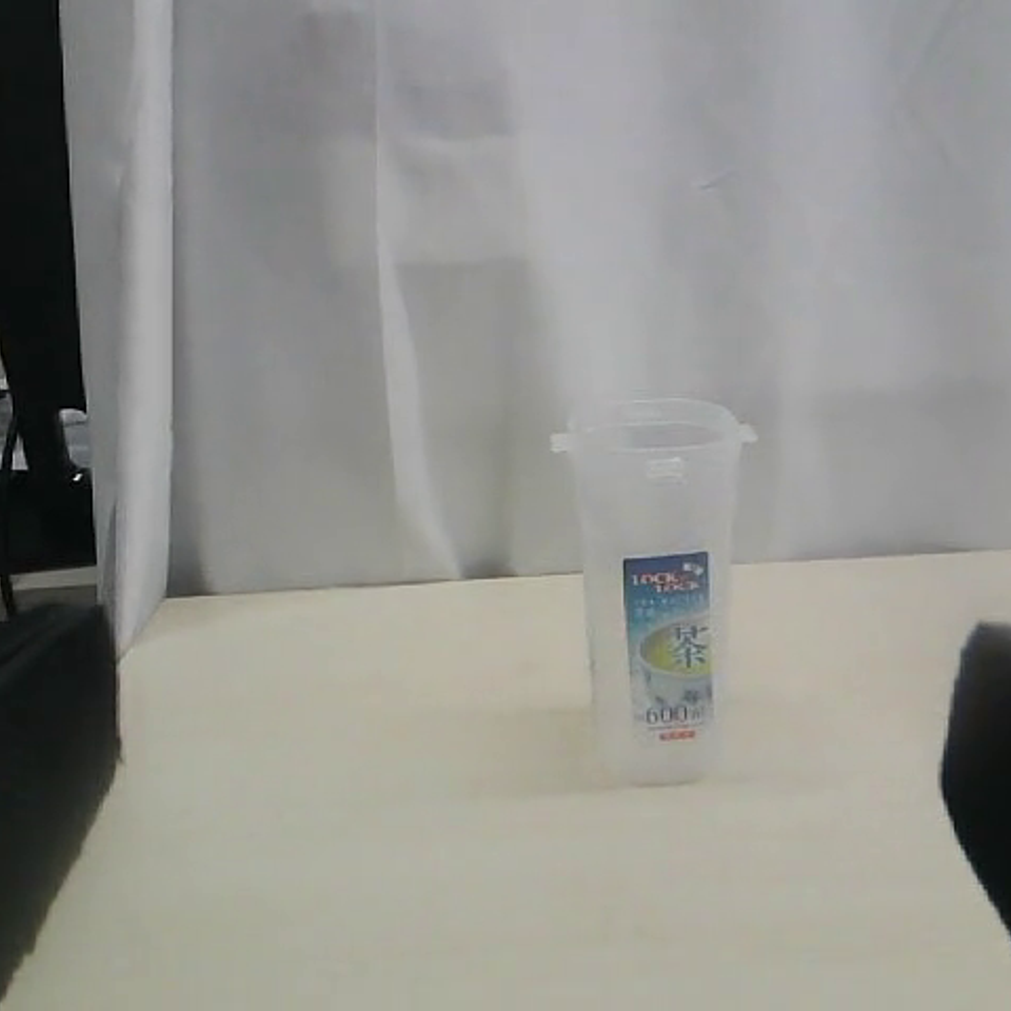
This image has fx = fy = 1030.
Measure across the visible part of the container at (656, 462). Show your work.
True span ≈ 18.0 cm
Edges: (652, 401), (652, 782)
Apparent span = 782 - 401 = 381 px
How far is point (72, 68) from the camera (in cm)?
57.5
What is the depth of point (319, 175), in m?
0.61
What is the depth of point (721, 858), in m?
0.44
